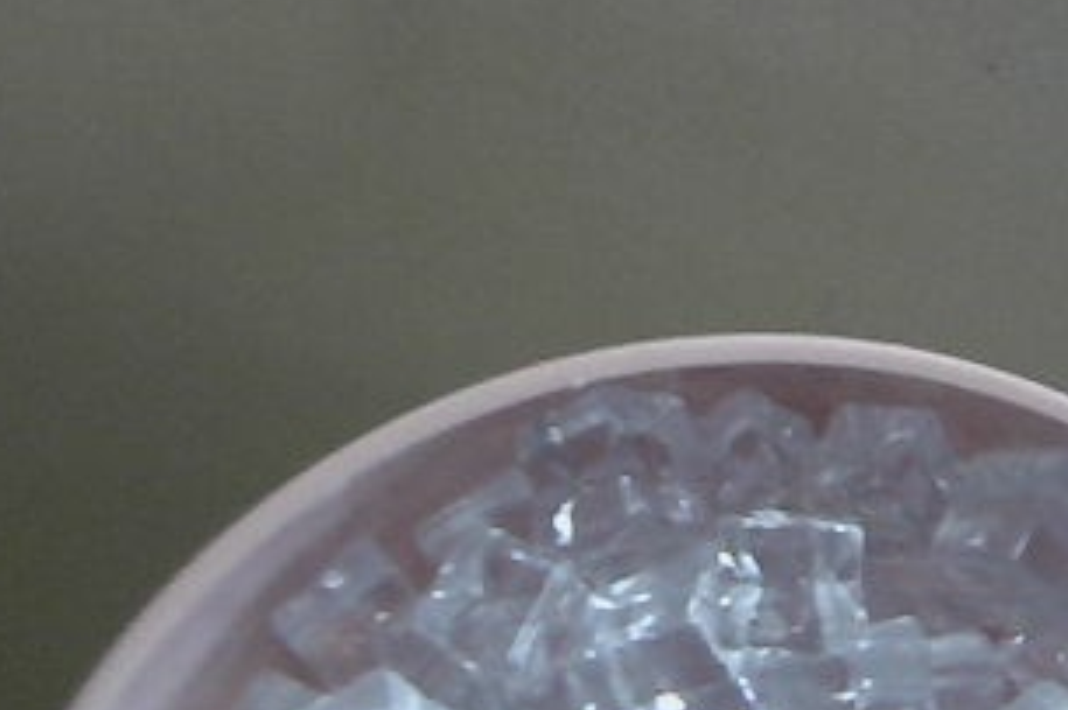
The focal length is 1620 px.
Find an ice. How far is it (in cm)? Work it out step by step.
Pixel: (786, 585)
Edges: (698, 580), (859, 580)
Span in pixels = 859 − 698 = 161 px
True span ≈ 2.4 cm
Distance = focal length × true span / span in pixels = 1620 × 2.4 / 161 = 24.1 cm
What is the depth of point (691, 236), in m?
0.298
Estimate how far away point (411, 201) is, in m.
0.294
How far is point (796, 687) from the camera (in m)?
0.241
